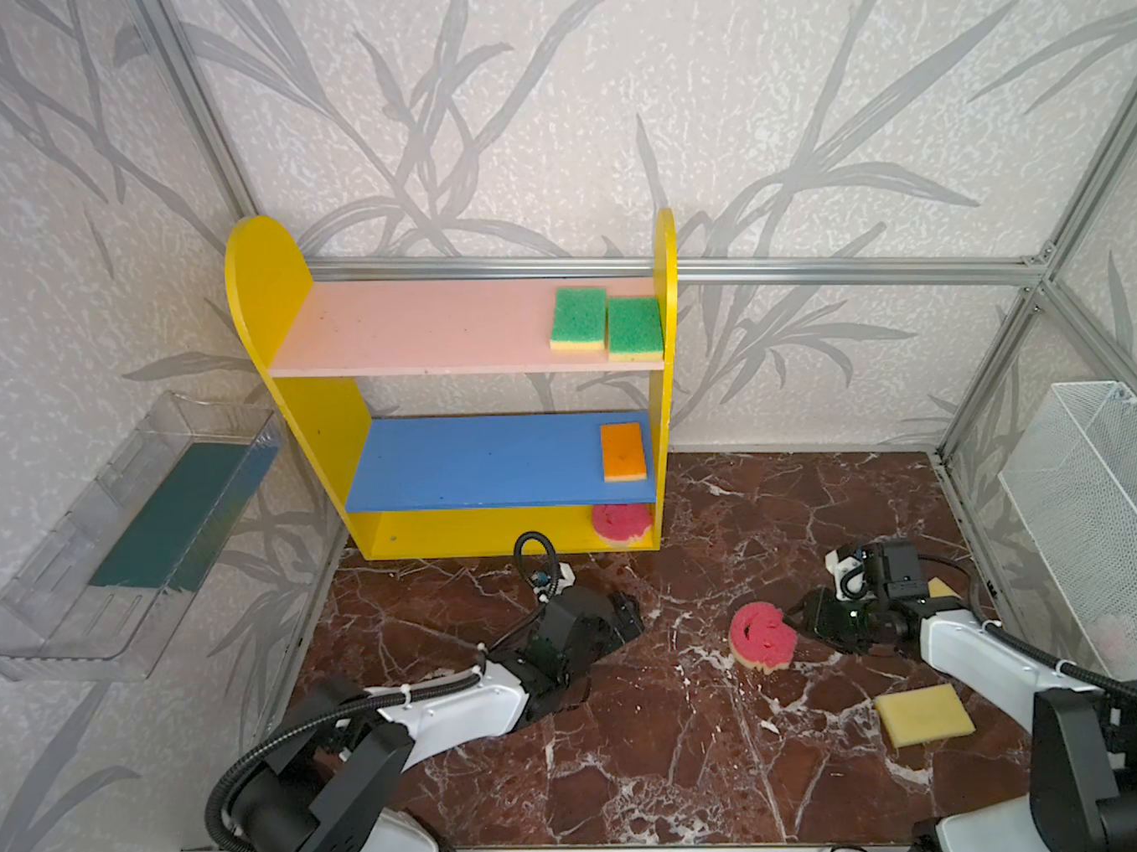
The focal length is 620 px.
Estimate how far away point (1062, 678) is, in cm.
49.9
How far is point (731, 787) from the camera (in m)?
0.832
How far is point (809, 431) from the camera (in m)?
1.259
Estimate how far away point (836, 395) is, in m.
1.196
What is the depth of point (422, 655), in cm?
95.8
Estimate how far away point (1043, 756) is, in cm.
47.3
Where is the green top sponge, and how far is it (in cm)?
(578, 323), 79.0 cm
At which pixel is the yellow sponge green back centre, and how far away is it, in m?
(635, 326), 0.787 m
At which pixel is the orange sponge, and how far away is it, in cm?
(622, 443), 103.1 cm
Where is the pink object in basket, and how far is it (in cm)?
(1124, 643), 73.2 cm
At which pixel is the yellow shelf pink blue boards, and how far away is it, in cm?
(406, 487), 98.0 cm
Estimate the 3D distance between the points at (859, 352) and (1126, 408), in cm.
42.1
